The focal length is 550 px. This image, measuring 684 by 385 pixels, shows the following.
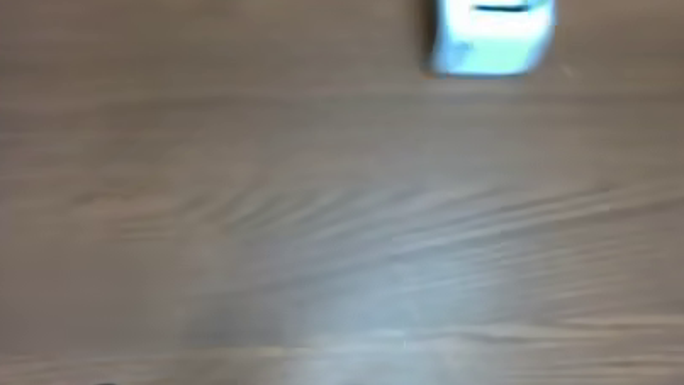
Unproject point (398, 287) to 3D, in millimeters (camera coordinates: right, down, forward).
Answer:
(46, 77, 443)

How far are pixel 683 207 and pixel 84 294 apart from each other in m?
0.52

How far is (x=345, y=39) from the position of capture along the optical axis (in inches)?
20.52

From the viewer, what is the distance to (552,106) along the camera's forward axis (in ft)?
1.69

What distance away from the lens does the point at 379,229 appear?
18.07 inches

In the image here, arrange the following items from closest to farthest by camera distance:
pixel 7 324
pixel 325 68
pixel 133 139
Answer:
pixel 7 324, pixel 133 139, pixel 325 68

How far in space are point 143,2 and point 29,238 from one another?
0.747 feet

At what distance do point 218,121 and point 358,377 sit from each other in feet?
0.80

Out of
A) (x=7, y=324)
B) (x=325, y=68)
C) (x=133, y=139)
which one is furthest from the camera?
(x=325, y=68)

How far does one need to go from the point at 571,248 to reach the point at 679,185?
5.34 inches

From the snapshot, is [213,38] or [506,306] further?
[213,38]

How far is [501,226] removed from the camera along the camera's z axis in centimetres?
46.8

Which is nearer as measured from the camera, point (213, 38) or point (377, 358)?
point (377, 358)

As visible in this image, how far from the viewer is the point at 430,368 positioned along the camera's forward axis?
0.42m

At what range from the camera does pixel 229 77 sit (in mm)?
499

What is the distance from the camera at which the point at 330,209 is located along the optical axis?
46.3cm

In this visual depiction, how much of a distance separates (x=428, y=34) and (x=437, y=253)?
0.21 m

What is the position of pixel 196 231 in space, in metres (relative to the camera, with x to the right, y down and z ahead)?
(-0.114, 0.031, 0.449)

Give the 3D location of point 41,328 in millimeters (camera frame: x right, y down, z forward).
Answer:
(-217, 99, 416)

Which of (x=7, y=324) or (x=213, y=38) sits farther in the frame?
(x=213, y=38)

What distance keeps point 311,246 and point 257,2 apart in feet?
0.78

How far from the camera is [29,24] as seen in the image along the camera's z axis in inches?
19.81

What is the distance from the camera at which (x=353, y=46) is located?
1.703 ft
